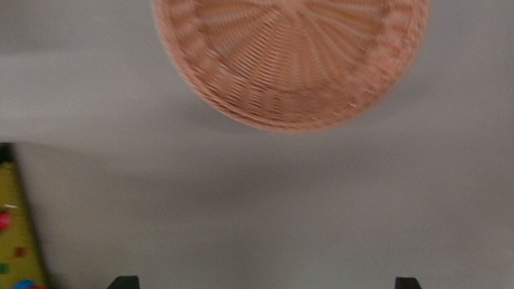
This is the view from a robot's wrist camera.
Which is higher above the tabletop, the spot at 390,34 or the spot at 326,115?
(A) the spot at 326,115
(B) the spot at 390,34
(A) the spot at 326,115
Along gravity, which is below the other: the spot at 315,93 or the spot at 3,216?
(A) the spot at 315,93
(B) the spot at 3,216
(A) the spot at 315,93
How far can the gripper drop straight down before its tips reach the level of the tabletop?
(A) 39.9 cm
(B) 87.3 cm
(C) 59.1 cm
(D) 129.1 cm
(A) 39.9 cm
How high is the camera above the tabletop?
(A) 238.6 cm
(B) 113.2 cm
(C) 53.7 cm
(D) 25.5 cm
(C) 53.7 cm
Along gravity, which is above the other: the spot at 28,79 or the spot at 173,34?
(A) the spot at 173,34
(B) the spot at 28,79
(A) the spot at 173,34
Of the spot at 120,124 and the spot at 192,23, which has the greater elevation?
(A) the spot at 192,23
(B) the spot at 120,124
(A) the spot at 192,23
